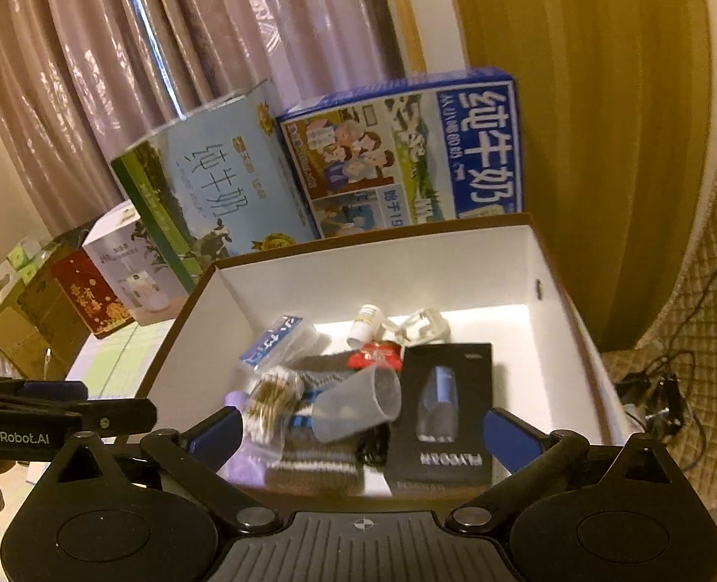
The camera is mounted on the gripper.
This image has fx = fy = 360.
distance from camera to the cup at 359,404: 27.5 cm
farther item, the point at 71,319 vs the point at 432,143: The point at 71,319
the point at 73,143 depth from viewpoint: 113.6 cm
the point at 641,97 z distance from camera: 40.6 cm
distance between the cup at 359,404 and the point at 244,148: 29.8 cm
